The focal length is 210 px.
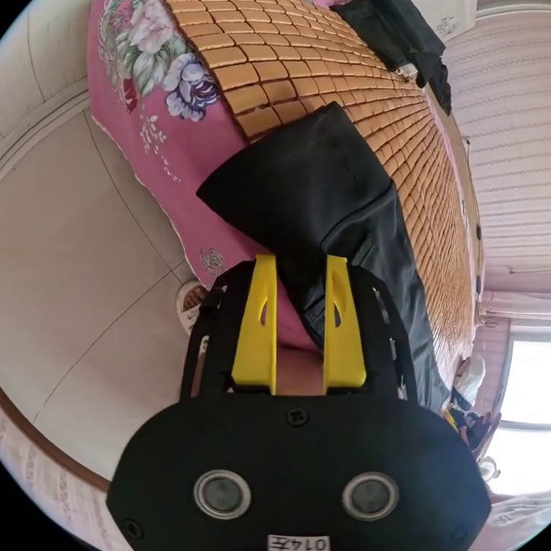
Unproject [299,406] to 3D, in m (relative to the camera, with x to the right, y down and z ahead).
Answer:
(0.005, 0.036, 0.051)

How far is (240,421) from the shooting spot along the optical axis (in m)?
0.05

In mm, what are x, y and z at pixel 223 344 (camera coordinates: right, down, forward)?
(-20, 26, 76)

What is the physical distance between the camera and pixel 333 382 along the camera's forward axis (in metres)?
0.06

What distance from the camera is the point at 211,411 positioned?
0.05m

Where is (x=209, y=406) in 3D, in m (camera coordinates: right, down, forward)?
(-0.020, 0.038, 0.053)

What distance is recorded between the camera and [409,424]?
42 mm

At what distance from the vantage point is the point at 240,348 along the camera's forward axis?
0.07 metres

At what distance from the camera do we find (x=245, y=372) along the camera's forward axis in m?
0.07

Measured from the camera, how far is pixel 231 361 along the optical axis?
2.78 inches

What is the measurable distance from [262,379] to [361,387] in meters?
0.03

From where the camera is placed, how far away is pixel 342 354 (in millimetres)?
69

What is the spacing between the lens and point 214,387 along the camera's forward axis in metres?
0.06
